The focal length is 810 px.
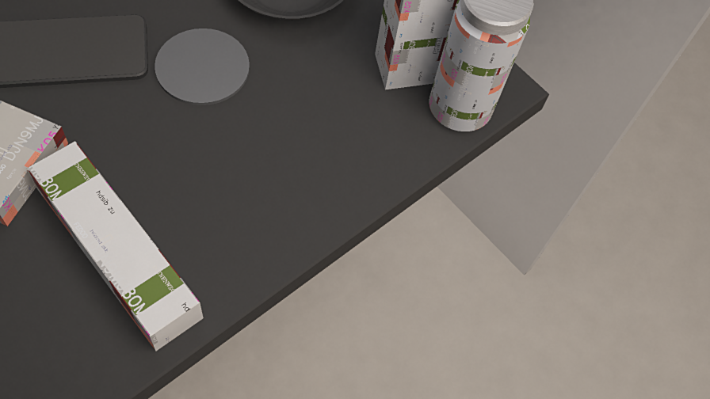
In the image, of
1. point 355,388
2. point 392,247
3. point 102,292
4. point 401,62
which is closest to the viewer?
point 102,292

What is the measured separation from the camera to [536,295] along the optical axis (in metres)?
1.633

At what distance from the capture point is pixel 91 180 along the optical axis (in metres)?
0.657

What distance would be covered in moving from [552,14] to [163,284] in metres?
0.771

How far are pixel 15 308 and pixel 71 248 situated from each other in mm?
64

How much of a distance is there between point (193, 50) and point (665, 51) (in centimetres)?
61.9

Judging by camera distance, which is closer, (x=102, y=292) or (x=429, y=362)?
(x=102, y=292)

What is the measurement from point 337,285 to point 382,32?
0.918 metres

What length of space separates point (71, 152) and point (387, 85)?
292 millimetres

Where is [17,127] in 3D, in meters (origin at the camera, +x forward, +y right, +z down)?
(0.683, -0.286, -0.061)

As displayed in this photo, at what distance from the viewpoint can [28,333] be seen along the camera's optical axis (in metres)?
0.629

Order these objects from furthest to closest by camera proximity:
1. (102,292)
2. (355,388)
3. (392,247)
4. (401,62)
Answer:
(392,247) → (355,388) → (401,62) → (102,292)

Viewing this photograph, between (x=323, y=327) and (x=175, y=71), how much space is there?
0.892 meters

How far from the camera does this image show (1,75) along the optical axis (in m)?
0.731

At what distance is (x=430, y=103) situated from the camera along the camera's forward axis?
75.5 centimetres

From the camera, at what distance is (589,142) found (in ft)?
4.123

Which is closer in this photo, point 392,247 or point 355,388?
point 355,388

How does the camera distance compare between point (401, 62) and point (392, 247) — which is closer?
point (401, 62)

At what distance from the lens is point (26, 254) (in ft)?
2.165

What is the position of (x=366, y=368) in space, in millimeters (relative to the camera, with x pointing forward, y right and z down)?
(1530, 22, 321)

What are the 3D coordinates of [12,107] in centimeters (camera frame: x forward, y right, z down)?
(69.3, -29.5, -7.9)

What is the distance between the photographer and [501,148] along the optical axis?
1.461 meters

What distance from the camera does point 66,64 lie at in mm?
743
